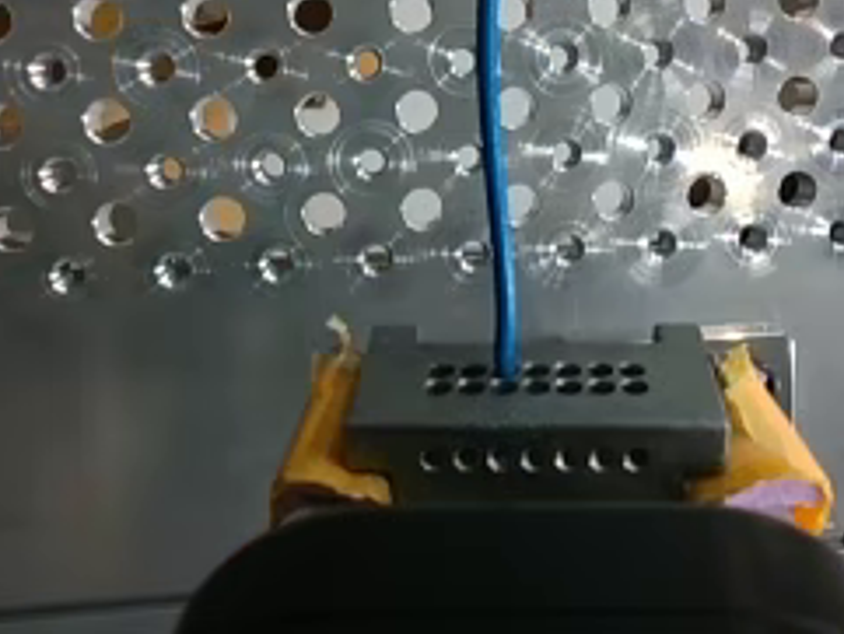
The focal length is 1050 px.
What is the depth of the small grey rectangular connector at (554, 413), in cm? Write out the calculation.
Physical size ~ 4.0 cm
Edge pixels: (351, 413), (723, 413)
Apparent size = 723 - 351 = 372 px
Distance = focal length * physical size / apparent size = 1050 * 4.0 / 372 = 11.3 cm
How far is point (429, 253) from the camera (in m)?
0.217
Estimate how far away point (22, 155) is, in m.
0.205
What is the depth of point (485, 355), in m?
0.126
